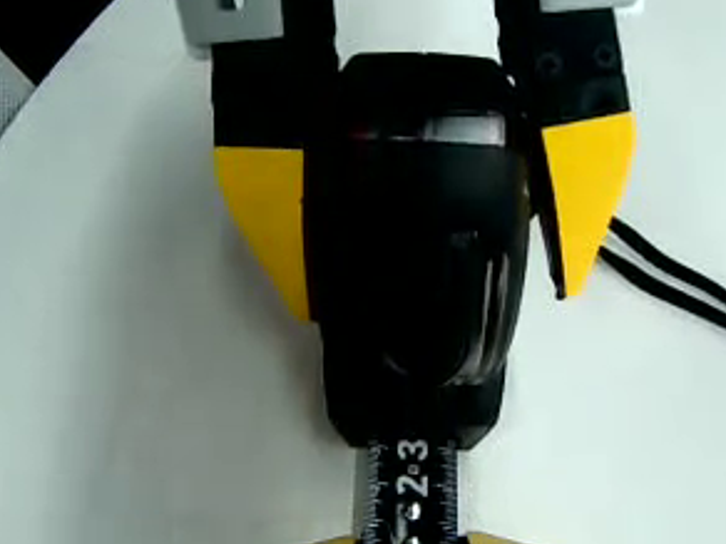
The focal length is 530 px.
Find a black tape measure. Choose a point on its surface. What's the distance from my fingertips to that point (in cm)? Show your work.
Where the fingertips would meet: pixel (432, 533), depth: about 12.5 cm
Black tape measure: pixel (411, 498), depth: about 11.9 cm
Forward = object depth - fingertip depth = 11.9 - 12.5 = -0.6 cm
Right of the fingertips: about -0.5 cm
Down from the fingertips: about -1.3 cm
Straight-line distance = sqrt(forward^2 + right^2 + down^2) = sqrt((-0.6)^2 + (-0.5)^2 + (-1.3)^2) = 1.5 cm
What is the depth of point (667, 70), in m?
0.264
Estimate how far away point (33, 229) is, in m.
0.189
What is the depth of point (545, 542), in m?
0.130
